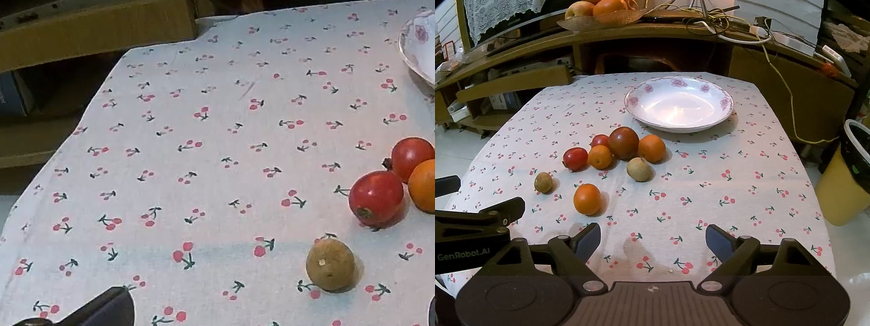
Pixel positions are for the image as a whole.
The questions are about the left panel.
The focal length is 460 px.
the brown fruit @ (330, 265) depth ... 22.4 centimetres
estimated width of the brown fruit @ (330, 265) ... 2.5 centimetres
